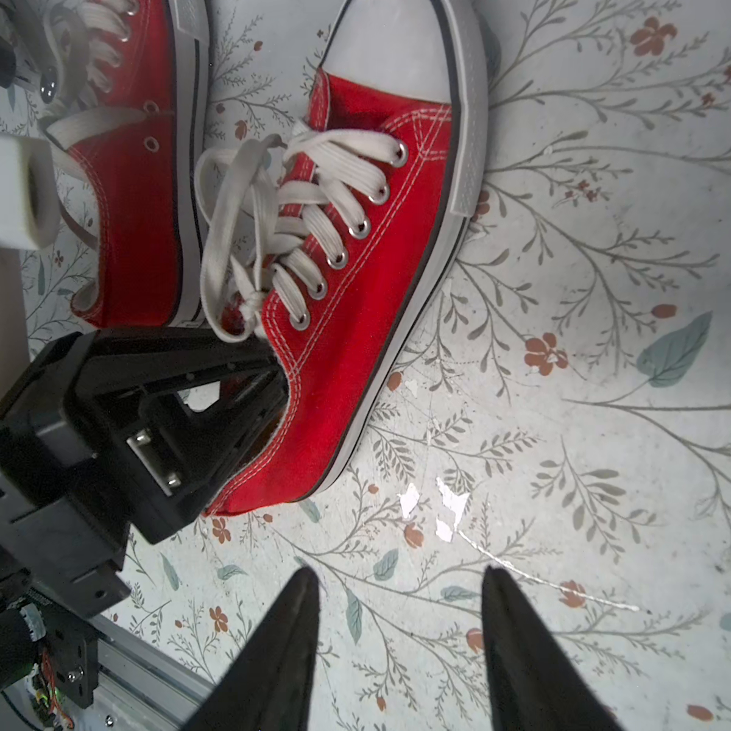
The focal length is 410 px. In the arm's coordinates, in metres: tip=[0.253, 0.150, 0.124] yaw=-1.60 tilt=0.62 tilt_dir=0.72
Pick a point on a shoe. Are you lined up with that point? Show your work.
Shoe: pixel (363, 219)
Where the gripper would land if lowered vertically: (511, 466)
Offset right in the picture ~ -0.052 m
Offset up in the picture ~ 0.103 m
Picture right, in the arm's axes = (cos(yaw), sin(yaw)) = (cos(-1.60), sin(-1.60)) = (-0.029, -1.000)
Picture up, in the arm's axes = (-sin(yaw), cos(yaw)) = (1.000, -0.029)
Move = offset right * picture right + offset up * picture up = -0.052 * (-0.029, -1.000) + 0.103 * (1.000, -0.029) = (0.105, 0.049) m
New position = tip + move = (0.253, 0.150) + (0.105, 0.049) = (0.358, 0.199) m
Distance to move = sqrt(0.105**2 + 0.049**2) = 0.116 m
Lined up (within 0.02 m)? 0.116 >= 0.02, so no
